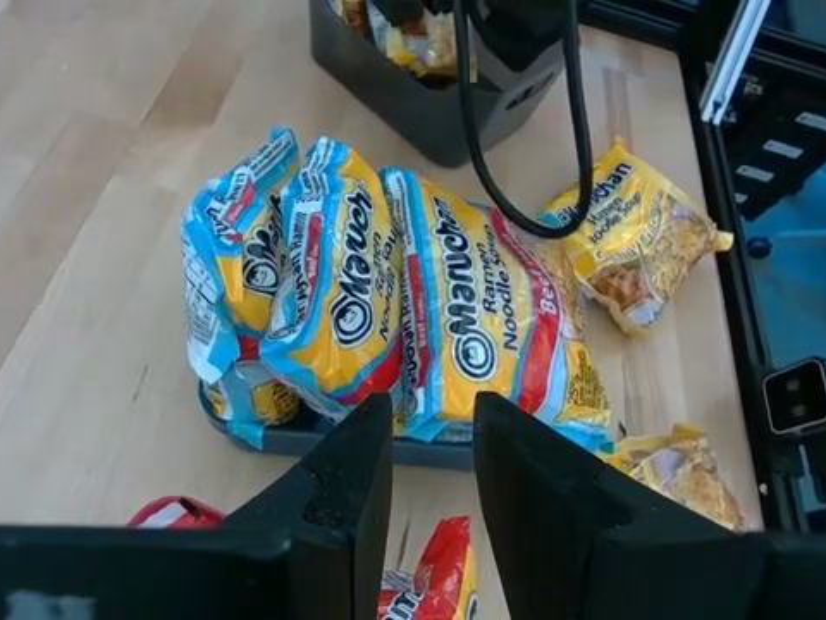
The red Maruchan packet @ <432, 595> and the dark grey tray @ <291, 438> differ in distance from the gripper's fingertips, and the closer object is the red Maruchan packet.
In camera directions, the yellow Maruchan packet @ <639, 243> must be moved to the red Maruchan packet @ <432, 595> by 6.8 in to the left, 5.3 in down and 9.4 in back.
